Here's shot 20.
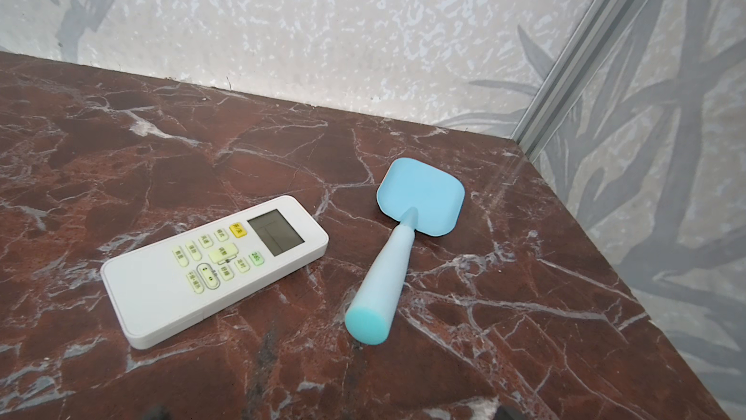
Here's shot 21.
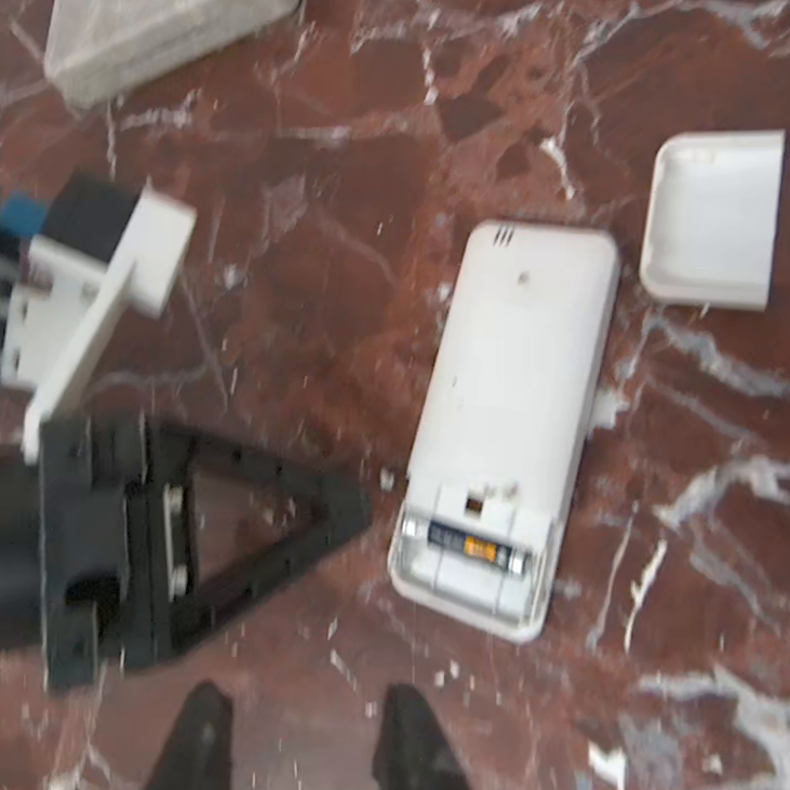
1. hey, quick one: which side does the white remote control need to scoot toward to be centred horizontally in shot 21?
left
